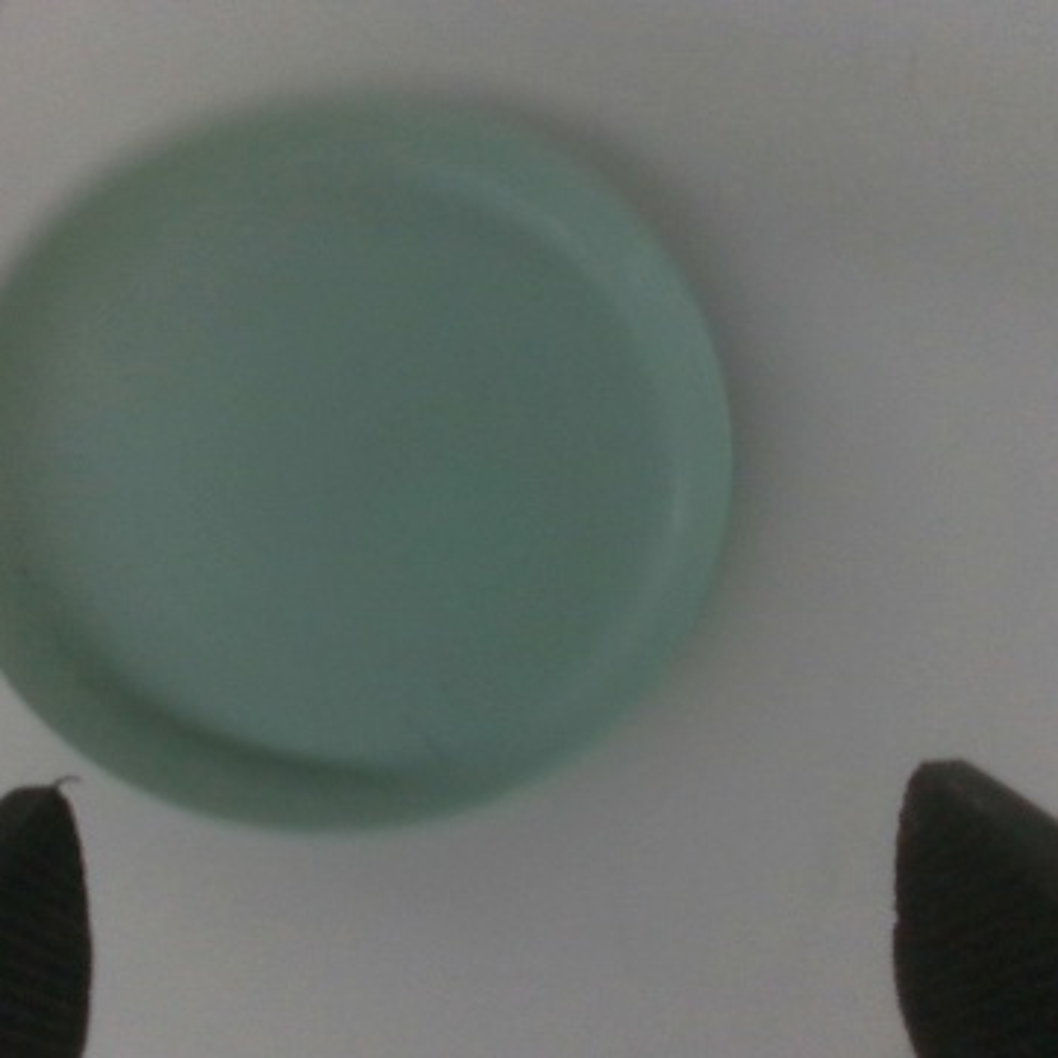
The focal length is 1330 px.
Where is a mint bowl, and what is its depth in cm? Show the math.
Pixel: (336, 486)
Endpoints: (311, 101), (359, 825)
Apparent size = sqrt((359 - 311)^2 + (825 - 101)^2) = 726 px
Physical size: about 18.9 cm
Distance = focal length * physical size / apparent size = 1330 * 18.9 / 726 = 34.6 cm
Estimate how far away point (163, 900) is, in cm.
30.8
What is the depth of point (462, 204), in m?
0.350
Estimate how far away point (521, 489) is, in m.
0.331
